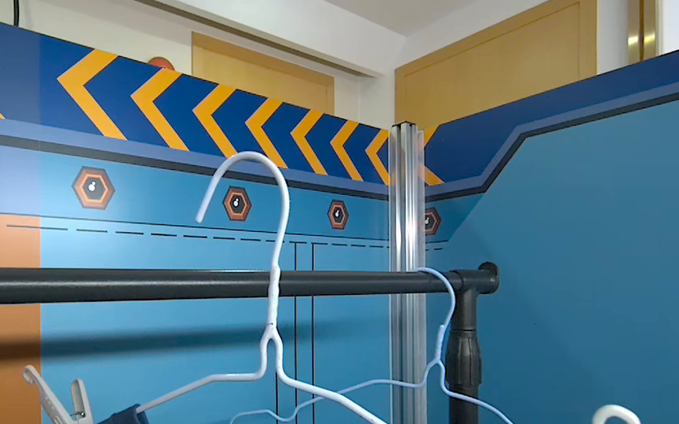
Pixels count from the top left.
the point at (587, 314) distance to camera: 68 cm
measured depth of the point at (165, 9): 225 cm
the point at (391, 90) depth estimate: 305 cm
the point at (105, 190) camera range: 50 cm
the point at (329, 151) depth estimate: 78 cm
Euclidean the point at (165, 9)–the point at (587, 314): 219 cm
